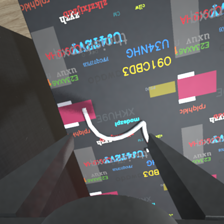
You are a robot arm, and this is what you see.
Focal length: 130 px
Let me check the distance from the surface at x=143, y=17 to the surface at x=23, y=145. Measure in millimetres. 281mm
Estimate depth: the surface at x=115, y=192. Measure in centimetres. 26.0cm
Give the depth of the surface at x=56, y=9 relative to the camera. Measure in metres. 0.169m
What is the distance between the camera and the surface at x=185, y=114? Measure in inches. 8.3in
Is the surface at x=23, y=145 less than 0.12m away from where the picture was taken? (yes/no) no
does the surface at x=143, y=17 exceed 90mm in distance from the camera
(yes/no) yes
